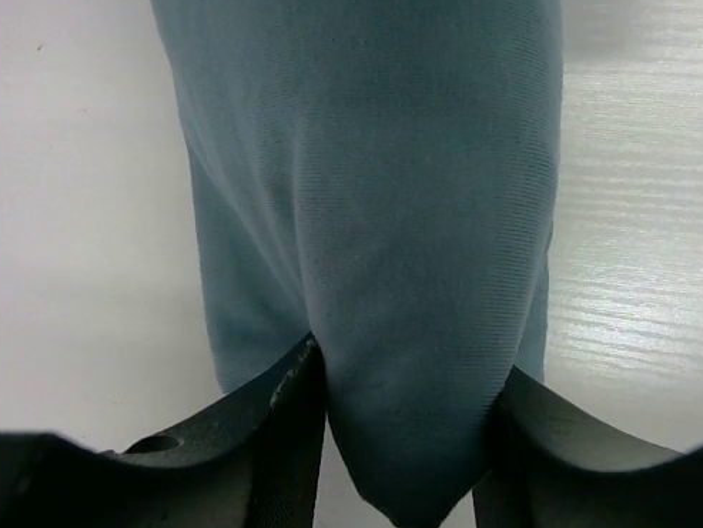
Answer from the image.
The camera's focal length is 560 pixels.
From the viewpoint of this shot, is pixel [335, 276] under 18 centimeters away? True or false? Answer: true
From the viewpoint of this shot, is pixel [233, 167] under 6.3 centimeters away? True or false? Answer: false
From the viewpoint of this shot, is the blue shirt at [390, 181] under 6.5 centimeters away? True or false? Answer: false
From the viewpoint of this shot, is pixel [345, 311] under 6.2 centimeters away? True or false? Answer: false
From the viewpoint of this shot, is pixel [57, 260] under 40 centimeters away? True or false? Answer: true
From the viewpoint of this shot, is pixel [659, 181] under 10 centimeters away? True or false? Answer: false
